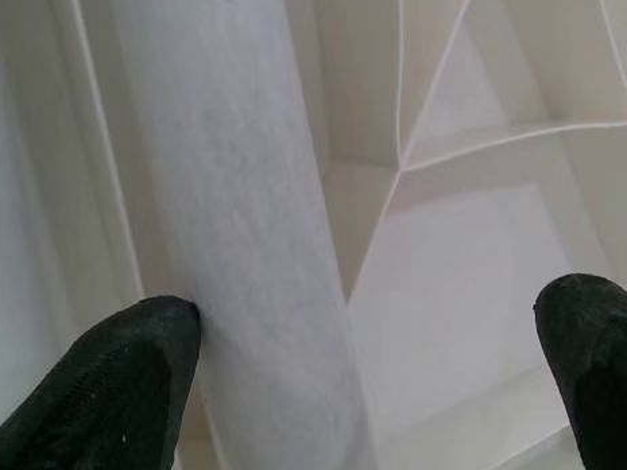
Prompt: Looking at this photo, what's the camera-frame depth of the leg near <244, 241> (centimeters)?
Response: 9.8 centimeters

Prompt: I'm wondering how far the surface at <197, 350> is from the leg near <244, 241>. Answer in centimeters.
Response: 2.1 centimeters

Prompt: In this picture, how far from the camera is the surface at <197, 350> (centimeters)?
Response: 9.7 centimeters

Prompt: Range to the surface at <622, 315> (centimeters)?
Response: 7.6 centimeters

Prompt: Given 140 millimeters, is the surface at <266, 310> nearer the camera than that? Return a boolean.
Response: true

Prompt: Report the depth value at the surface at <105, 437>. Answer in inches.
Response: 2.6 inches

